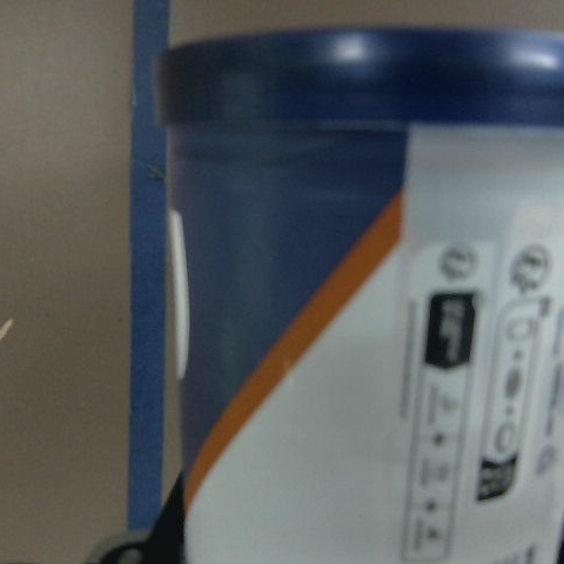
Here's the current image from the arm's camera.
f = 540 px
Q1. Is the tennis ball bucket at (402, 295) inside 5.1 cm of the manipulator's finger tips?
A1. nope

